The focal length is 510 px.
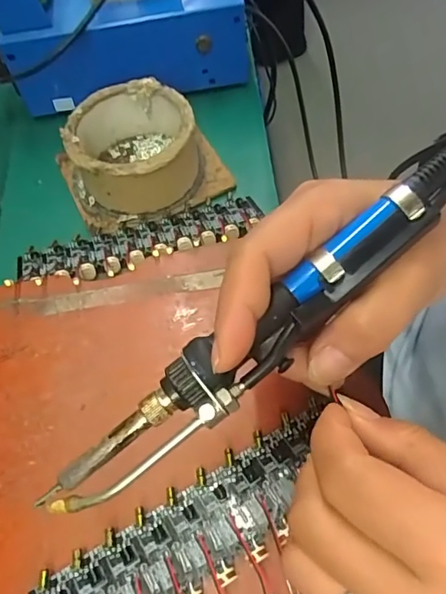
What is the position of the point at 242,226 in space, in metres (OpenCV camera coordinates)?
(0.013, -0.046, 0.339)

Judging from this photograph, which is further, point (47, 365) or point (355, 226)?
point (47, 365)

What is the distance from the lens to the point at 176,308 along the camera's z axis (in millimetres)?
282

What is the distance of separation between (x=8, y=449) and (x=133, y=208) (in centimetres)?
17.9

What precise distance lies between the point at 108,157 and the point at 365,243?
266 mm

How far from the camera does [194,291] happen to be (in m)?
0.286

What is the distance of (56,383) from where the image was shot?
0.264 metres

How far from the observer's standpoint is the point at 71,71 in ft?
1.278

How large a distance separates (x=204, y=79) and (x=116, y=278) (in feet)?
0.679

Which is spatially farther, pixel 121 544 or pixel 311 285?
pixel 121 544

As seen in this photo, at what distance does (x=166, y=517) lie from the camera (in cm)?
22.2

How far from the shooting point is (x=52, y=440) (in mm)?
248

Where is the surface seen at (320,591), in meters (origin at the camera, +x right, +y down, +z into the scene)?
(0.031, 0.095, 0.159)

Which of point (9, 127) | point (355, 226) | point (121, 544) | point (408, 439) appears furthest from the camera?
point (9, 127)

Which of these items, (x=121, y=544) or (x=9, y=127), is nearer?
(x=121, y=544)

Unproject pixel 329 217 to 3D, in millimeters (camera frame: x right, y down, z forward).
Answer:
(40, -30, 193)

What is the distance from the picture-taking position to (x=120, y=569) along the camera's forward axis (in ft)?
0.696

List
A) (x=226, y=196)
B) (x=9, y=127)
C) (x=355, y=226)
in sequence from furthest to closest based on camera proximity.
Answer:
(x=9, y=127) → (x=226, y=196) → (x=355, y=226)

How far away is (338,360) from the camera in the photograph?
192 millimetres

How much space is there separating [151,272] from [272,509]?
0.482ft

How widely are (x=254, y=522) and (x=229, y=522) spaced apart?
0.035ft

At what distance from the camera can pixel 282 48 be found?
54.1cm
